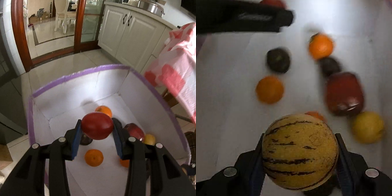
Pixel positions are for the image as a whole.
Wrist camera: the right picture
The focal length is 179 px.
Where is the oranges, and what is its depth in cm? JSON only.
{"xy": [270, 89], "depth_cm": 24.6}
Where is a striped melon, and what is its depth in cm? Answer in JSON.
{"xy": [300, 151], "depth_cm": 8.9}
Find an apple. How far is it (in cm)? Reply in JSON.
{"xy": [344, 93], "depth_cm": 21.9}
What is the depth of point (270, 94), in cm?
24.6
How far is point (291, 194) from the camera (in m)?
0.213
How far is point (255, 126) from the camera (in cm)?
25.5
